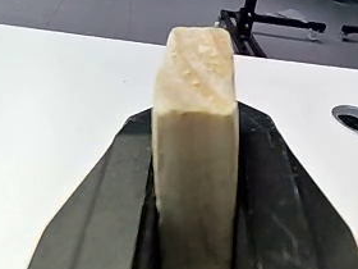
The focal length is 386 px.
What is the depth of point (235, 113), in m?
0.06
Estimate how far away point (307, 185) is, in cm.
6.4
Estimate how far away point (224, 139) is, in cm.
6.1
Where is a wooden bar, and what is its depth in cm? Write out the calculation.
Pixel: (196, 118)
Edges: (155, 193), (235, 193)
Apparent size = 235 - 155 = 80 px
Physical size ≈ 1.3 cm
Distance = focal length × physical size / apparent size = 386 × 1.3 / 80 = 6.3 cm
